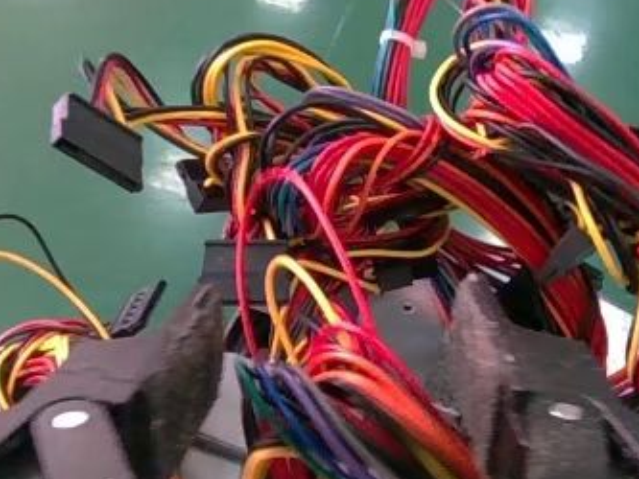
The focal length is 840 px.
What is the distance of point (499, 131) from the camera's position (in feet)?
0.653

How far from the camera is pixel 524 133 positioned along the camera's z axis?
19.5 centimetres

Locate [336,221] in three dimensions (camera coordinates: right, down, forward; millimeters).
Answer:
(4, -5, 232)

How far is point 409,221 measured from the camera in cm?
25.5

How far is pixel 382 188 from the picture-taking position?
23.1cm

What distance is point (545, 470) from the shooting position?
0.346 ft

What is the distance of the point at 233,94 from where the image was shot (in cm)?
22.4

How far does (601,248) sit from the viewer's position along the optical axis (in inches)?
7.89

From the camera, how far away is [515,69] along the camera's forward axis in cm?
19.5

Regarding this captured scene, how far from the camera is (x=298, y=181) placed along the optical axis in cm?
21.6

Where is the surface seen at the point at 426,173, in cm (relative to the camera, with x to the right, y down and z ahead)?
(2.7, -1.7, 21.9)
